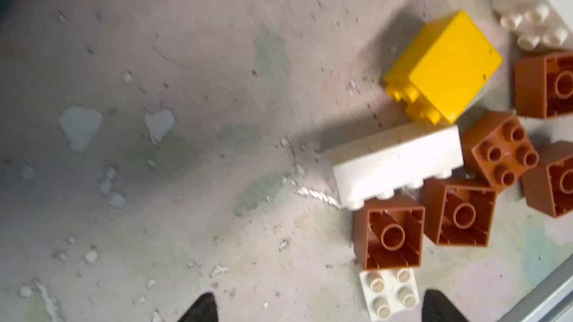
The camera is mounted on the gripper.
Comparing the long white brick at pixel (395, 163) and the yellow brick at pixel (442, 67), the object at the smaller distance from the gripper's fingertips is the long white brick.
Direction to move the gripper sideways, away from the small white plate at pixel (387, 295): left.
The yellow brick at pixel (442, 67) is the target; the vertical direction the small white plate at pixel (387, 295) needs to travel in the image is up.
